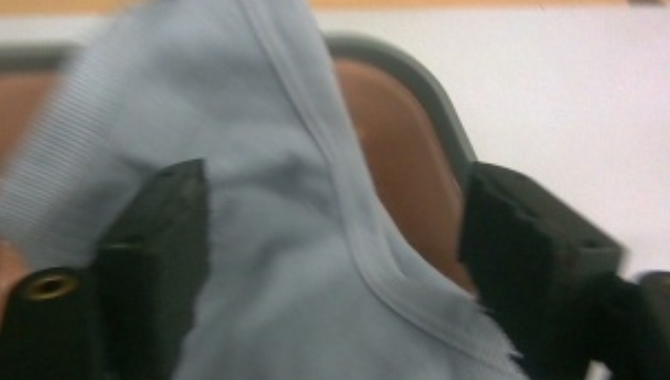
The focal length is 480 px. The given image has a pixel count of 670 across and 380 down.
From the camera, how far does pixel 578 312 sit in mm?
76

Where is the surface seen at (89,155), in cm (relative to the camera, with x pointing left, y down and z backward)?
(6.6, -0.9, -12.3)

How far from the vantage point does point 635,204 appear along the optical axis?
31.9 cm

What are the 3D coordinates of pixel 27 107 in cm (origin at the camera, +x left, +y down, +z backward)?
(11.6, -3.1, -17.0)

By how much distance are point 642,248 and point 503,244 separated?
0.866 ft

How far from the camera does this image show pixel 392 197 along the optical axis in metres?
0.23

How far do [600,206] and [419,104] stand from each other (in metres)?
0.17

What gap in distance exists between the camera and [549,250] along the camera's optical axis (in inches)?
2.99

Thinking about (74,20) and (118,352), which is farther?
(74,20)

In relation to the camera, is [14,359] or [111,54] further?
[111,54]

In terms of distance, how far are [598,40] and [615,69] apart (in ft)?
0.09

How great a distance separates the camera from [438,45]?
0.34 meters

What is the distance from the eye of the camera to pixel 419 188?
0.693 feet

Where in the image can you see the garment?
(266, 281)

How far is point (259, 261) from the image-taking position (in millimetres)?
148

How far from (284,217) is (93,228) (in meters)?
0.06

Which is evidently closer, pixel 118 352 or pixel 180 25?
pixel 118 352

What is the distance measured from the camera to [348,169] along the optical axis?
0.481 ft
